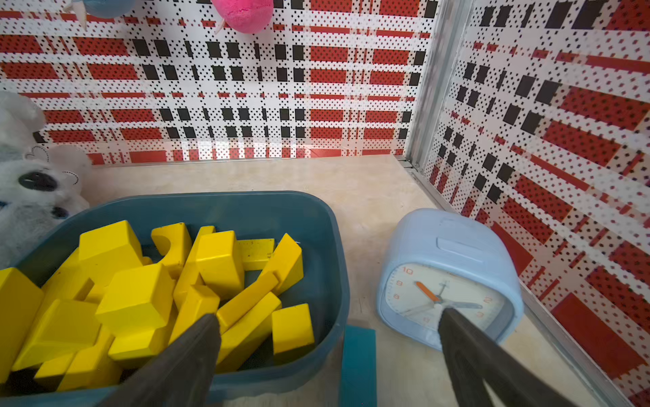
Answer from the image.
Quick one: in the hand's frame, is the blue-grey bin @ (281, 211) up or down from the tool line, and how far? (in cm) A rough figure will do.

down by 4 cm

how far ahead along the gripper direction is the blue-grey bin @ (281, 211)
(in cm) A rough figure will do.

16 cm

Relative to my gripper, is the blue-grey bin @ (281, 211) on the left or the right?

left

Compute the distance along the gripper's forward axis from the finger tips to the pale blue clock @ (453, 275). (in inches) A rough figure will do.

2 in

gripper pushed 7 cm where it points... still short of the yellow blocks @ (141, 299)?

nope

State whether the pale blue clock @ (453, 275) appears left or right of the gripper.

right

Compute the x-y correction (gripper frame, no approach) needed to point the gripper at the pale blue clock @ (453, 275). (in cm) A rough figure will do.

right by 9 cm, down by 3 cm

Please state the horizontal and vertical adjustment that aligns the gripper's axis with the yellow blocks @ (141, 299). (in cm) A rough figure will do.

left by 12 cm, down by 3 cm

